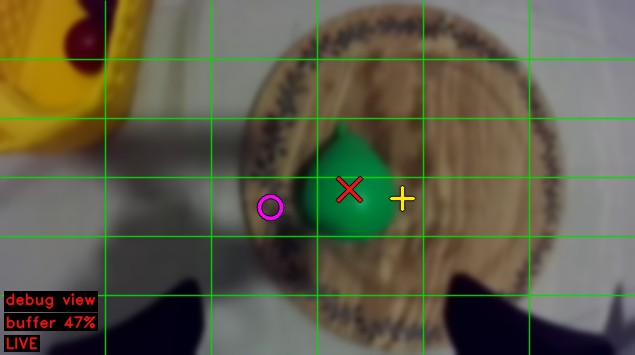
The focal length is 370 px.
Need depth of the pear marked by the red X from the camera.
10.0 inches
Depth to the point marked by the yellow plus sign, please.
12.4 inches
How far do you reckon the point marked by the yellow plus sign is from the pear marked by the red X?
3.1 inches
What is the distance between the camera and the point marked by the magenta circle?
11.8 inches
